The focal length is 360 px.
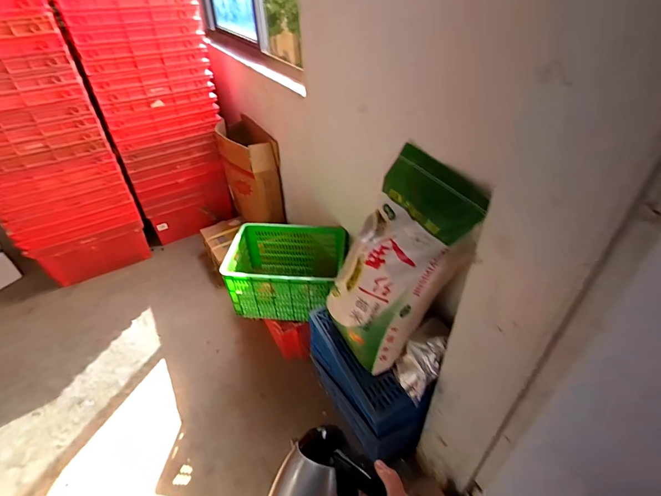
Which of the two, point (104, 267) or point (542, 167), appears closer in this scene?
point (542, 167)

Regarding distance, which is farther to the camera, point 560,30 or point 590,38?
point 560,30

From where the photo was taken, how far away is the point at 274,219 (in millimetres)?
2230

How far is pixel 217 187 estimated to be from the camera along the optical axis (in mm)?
2466

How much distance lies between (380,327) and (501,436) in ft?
1.29

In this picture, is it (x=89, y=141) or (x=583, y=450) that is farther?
(x=89, y=141)

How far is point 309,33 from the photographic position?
51.95 inches

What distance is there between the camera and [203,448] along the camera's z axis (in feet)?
4.72

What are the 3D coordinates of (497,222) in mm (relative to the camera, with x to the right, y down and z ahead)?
(313, -48, 675)

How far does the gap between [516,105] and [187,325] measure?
72.82 inches

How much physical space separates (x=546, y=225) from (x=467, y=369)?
471 mm

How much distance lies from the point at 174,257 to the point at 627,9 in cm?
240.3

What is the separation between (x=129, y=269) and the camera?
228.3 centimetres

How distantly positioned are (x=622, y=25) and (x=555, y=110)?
12.7cm

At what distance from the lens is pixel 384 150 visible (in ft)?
3.81

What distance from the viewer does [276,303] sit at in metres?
1.51

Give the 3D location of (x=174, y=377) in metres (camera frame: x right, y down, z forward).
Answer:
(-0.731, 0.608, 1.688)

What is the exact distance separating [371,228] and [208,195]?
5.491 ft

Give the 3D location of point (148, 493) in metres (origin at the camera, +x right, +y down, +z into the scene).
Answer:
(-0.664, 0.894, 1.309)

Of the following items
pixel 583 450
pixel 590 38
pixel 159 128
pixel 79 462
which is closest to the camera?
pixel 590 38

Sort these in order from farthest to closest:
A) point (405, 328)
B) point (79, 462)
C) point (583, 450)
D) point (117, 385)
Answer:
1. point (117, 385)
2. point (79, 462)
3. point (405, 328)
4. point (583, 450)

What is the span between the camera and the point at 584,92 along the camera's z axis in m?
0.46

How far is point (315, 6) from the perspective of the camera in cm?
123.9
